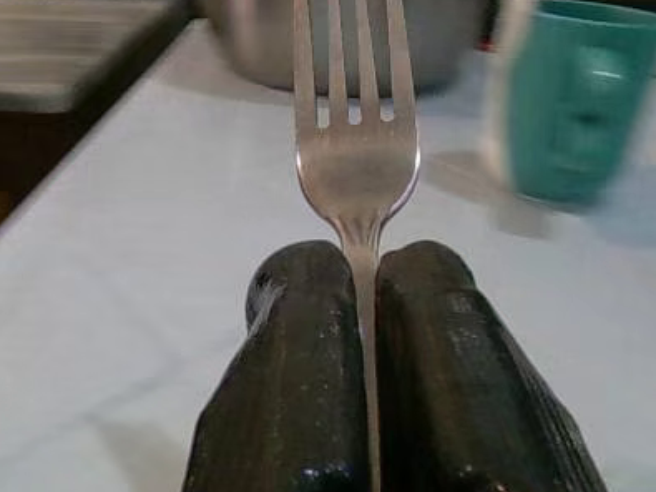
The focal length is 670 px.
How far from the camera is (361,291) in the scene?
106 mm

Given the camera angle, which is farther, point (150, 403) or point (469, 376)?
point (150, 403)

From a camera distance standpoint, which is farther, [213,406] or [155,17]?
[155,17]

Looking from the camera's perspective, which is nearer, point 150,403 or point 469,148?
point 150,403

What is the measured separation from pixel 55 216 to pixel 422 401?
27.8 centimetres

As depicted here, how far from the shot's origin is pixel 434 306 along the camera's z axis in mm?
77

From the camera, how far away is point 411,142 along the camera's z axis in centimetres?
12.4

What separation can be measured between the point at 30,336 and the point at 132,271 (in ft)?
0.17

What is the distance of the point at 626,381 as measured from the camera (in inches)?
9.27

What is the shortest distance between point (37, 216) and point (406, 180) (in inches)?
9.35

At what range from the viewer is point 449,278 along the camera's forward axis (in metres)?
0.08

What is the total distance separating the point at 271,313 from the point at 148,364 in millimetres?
156

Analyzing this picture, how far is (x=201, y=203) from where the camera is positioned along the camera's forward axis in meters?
0.33

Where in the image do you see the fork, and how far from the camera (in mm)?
(357, 162), 123 mm

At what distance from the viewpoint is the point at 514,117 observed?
33.9cm

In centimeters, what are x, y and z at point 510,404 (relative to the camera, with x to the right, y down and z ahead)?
(1.7, 1.5, 6.4)

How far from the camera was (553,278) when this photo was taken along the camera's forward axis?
0.29 m

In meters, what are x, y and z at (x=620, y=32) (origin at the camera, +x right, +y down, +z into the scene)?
(0.128, -0.094, 0.303)
